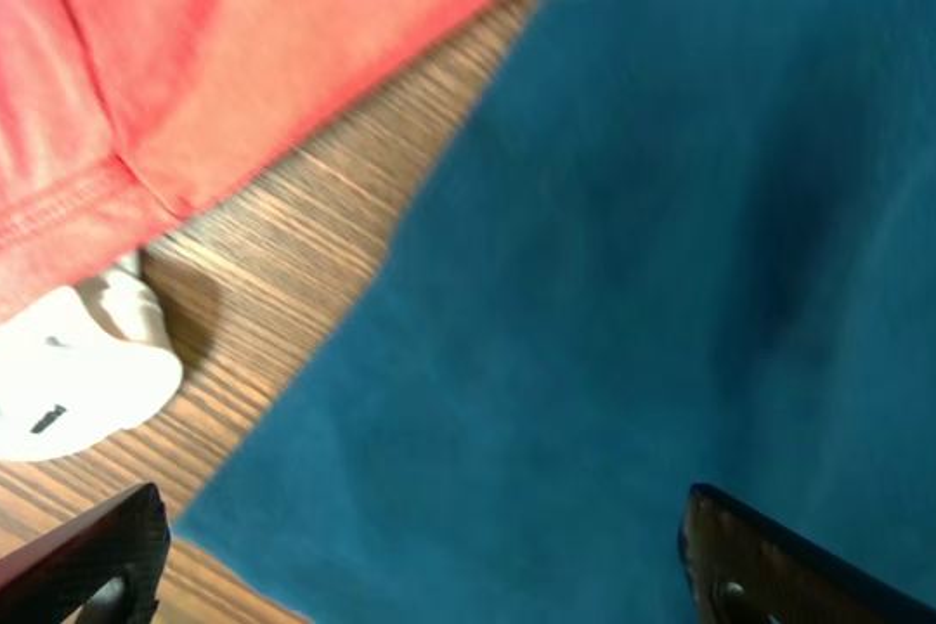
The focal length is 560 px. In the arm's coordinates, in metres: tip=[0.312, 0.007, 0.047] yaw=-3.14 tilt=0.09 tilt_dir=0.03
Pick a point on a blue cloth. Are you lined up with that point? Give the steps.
Blue cloth: at (666, 311)
Where the gripper would land: (443, 346)
Error right in the image ~ 0.054 m
Error up in the image ~ 0.014 m
Image right, in the arm's axes = (cos(yaw), sin(yaw)) = (cos(-3.14), sin(-3.14)) = (-1.000, -0.002)
Image up, in the arm's axes = (-sin(yaw), cos(yaw)) = (0.002, -1.000)
Move = error right * image right + error up * image up = 0.054 * (-1.000, -0.002) + 0.014 * (0.002, -1.000) = (-0.054, -0.014) m
Target = tip + move = (0.312, 0.007) + (-0.054, -0.014) = (0.258, -0.007) m
Length of the move = sqrt((-0.054)**2 + (-0.014)**2) = 0.056 m
Lined up (within 0.02 m)? 0.056 >= 0.02, so no
